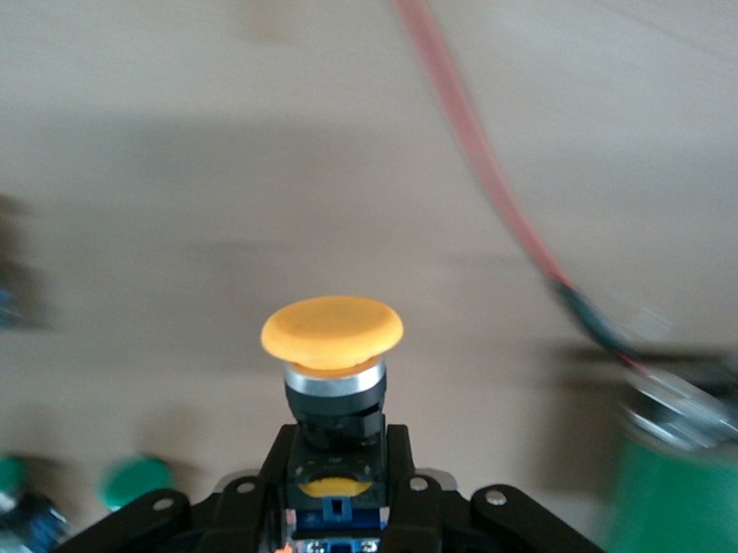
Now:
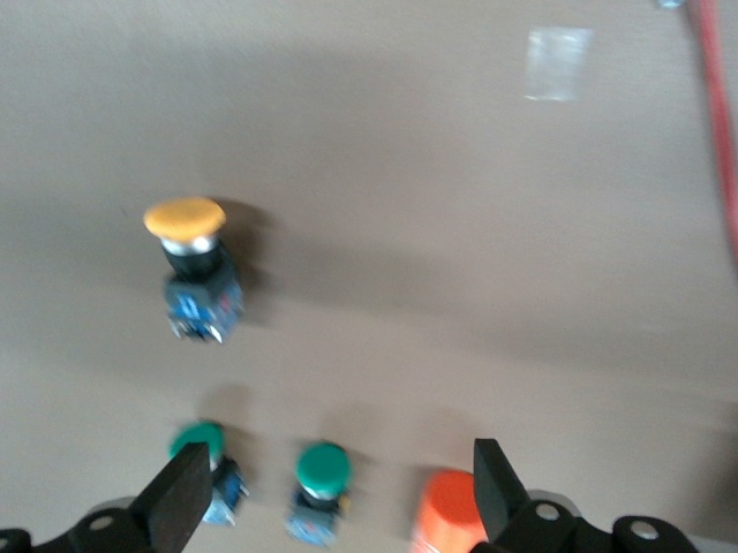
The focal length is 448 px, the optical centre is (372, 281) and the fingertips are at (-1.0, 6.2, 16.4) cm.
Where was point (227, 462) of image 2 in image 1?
[34, 501]
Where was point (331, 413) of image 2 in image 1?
[142, 421]
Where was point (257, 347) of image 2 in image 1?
[44, 357]
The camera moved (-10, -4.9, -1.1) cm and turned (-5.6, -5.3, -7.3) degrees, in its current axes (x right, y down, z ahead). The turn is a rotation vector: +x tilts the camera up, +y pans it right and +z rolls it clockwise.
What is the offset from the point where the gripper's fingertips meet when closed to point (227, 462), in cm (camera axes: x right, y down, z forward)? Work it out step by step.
In image 1: (34, 501)
Lens distortion: small
Corrected for the turn = (34, 501) rotated by (5.6, 5.3, 7.3) degrees = (86, 400)
Parallax in x = 86 - 227 = -141 px
Pixels from centre = 86 - 372 = -286 px
Depth = (focal length * move right - pixels from centre * move ahead) / parallax = (448 * (-10) - (-286) * (-1.1)) / (-141) = (-4480 - 314.6) / (-141) = -4794.6 / (-141) = 34.0 cm
Right of the camera ≈ -11.1 cm
Down from the camera ≈ 13.9 cm
From the fingertips = (right, down, depth) - fingertips = (-11.1, 13.9, 34.0) - (-1.0, 6.2, 16.4) = (-10.1, 7.7, 17.6) cm
Is that point where the fingertips would close? no
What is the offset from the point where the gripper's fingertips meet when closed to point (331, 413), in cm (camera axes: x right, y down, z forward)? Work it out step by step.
In image 1: (142, 421)
Lens distortion: small
Corrected for the turn = (142, 421) rotated by (5.6, 5.3, 7.3) degrees = (184, 344)
Parallax in x = 184 - 331 = -147 px
Pixels from centre = 184 - 372 = -188 px
Depth = (focal length * move right - pixels from centre * move ahead) / parallax = (448 * (-10) - (-188) * (-1.1)) / (-147) = (-4480 - 206.8) / (-147) = -4686.8 / (-147) = 31.9 cm
Right of the camera = (x - centre x) * depth / focal length = (331 - 372) * 31.9 / 448 = -2.9 cm
Down from the camera = (y - centre y) * depth / focal length = (413 - 281) * 31.9 / 448 = 9.4 cm
From the fingertips = (right, down, depth) - fingertips = (-2.9, 9.4, 31.9) - (-1.0, 6.2, 16.4) = (-1.9, 3.2, 15.5) cm
Is that point where the fingertips would close? no
